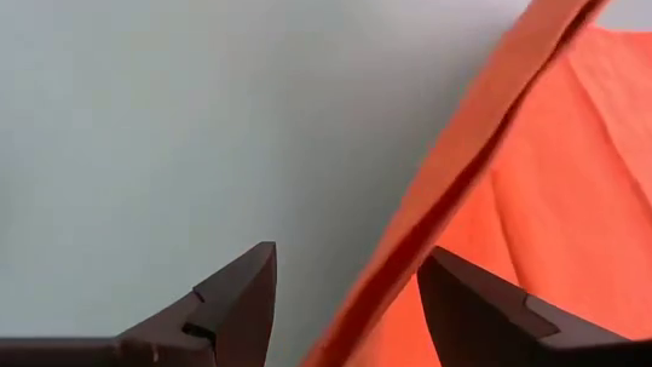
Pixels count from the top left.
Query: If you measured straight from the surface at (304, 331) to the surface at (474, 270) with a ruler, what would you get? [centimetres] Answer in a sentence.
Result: It's about 9.2 cm.
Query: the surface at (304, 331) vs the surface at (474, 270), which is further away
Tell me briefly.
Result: Looks like the surface at (304, 331).
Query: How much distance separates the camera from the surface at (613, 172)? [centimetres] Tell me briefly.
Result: Somewhere near 25.6 cm.
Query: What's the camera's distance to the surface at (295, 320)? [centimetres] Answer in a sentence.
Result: It's roughly 15.9 cm from the lens.
